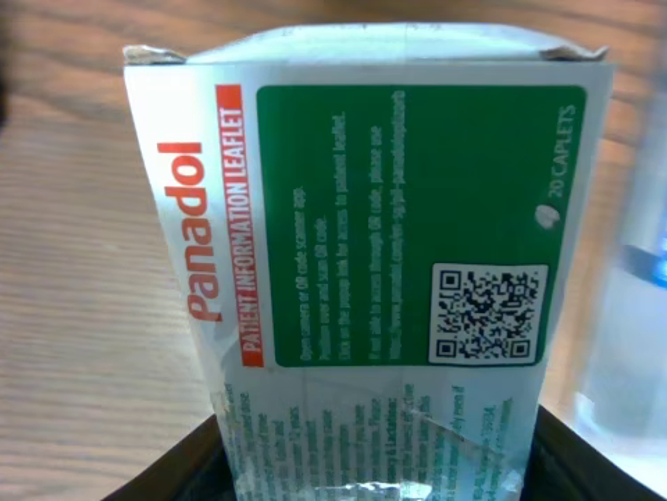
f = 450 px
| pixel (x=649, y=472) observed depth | 24.6 cm |
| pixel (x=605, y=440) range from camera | 24.1 cm |
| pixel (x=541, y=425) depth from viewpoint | 7.0 cm |
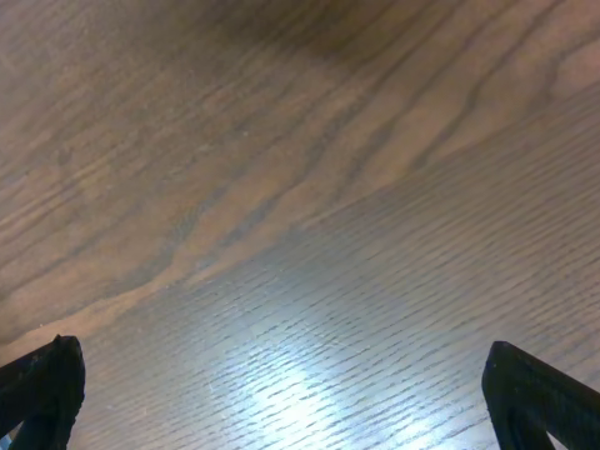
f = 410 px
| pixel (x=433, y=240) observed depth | 22.2 cm |
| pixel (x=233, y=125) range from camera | 22.2 cm |
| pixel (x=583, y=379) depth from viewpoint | 22.6 cm |
